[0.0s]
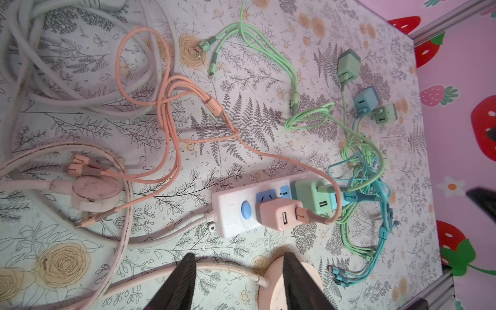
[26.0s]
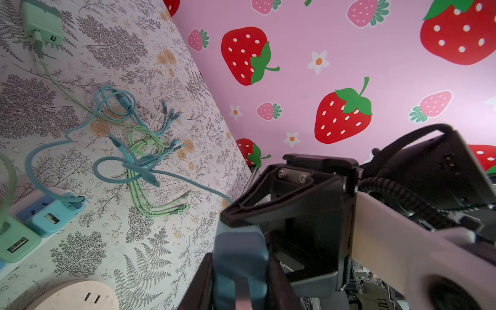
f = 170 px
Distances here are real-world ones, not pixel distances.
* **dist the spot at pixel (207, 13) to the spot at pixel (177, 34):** 130 millimeters
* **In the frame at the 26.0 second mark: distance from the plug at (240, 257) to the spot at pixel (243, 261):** 2 millimeters
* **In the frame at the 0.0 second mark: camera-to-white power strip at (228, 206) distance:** 210 millimeters
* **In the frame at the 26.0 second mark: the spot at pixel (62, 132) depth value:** 270 millimeters
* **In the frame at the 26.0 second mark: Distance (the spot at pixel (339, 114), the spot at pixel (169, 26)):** 630 millimeters
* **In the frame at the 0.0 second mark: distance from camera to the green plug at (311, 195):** 218 millimeters
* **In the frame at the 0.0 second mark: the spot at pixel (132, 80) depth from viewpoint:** 204 millimeters
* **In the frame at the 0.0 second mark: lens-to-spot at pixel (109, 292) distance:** 175 millimeters
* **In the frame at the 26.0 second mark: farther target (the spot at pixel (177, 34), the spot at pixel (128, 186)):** the spot at pixel (177, 34)
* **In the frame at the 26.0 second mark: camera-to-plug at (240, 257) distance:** 80 millimeters
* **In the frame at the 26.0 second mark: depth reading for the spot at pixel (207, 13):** 602 millimeters
